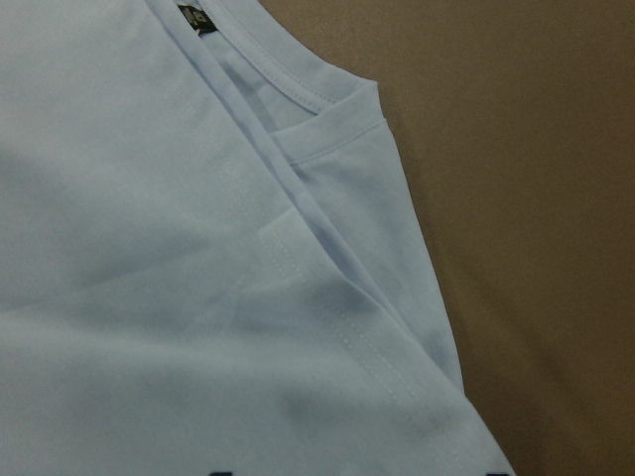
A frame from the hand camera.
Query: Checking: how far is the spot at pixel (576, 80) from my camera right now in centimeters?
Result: 20.0
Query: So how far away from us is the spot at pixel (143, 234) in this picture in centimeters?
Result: 20.5
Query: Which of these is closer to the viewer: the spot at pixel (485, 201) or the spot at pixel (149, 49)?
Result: spot at pixel (485, 201)
